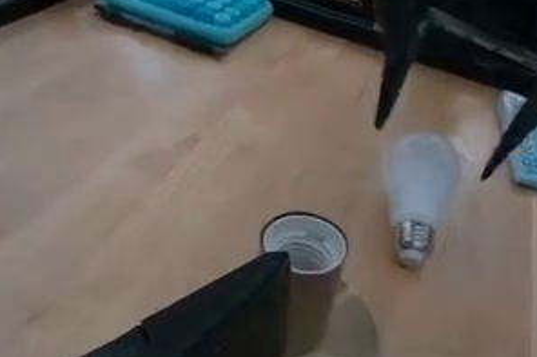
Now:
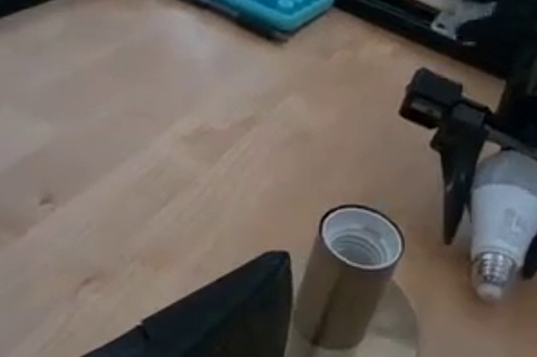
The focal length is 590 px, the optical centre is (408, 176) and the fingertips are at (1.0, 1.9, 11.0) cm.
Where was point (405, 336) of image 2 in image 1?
[363, 339]
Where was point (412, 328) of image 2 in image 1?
[370, 331]
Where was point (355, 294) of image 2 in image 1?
[307, 300]
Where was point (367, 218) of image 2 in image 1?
[310, 224]
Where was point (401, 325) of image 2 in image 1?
[359, 328]
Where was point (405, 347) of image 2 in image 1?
[364, 350]
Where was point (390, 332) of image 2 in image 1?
[348, 336]
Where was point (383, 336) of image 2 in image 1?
[341, 340]
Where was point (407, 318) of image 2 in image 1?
[364, 321]
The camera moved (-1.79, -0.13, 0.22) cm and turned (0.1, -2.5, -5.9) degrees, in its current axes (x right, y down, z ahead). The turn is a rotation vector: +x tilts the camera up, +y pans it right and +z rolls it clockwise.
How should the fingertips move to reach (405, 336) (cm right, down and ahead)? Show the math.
Same point in image 1: (363, 339)
Lens distortion: small
With the camera's turn undone = (363, 339) rotated by (-0.1, 2.5, 5.9) degrees = (372, 335)
Disparity in x = 372 - 405 = -33 px
Pixels from centre = 372 - 408 = -36 px
Depth = (focal length * move right - pixels from centre * move ahead) / disparity = (590 * (-1.79) - (-36) * 0.22) / (-33) = (-1056.1 - (-7.92)) / (-33) = -1048.18 / (-33) = 31.8 cm
Right of the camera = (x - centre x) * depth / focal length = (405 - 408) * 31.8 / 590 = -0.2 cm
Down from the camera = (y - centre y) * depth / focal length = (336 - 176) * 31.8 / 590 = 8.6 cm
From the fingertips = (right, down, depth) - fingertips = (-0.2, 8.6, 31.8) - (1.0, 1.9, 11.0) = (-1.2, 6.7, 20.8) cm
Is that point where the fingertips would close? no
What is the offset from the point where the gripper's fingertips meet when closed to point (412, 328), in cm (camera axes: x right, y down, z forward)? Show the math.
Same point in image 1: (370, 331)
Lens distortion: small
With the camera's turn undone = (370, 331) rotated by (-0.1, 2.5, 5.9) degrees = (380, 328)
Disparity in x = 380 - 412 = -32 px
Pixels from centre = 380 - 408 = -28 px
Depth = (focal length * move right - pixels from centre * move ahead) / disparity = (590 * (-1.79) - (-28) * 0.22) / (-32) = (-1056.1 - (-6.16)) / (-32) = -1049.94 / (-32) = 32.8 cm
Right of the camera = (x - centre x) * depth / focal length = (412 - 408) * 32.8 / 590 = 0.2 cm
Down from the camera = (y - centre y) * depth / focal length = (328 - 176) * 32.8 / 590 = 8.5 cm
From the fingertips = (right, down, depth) - fingertips = (0.2, 8.5, 32.8) - (1.0, 1.9, 11.0) = (-0.8, 6.6, 21.8) cm
Is that point where the fingertips would close? no
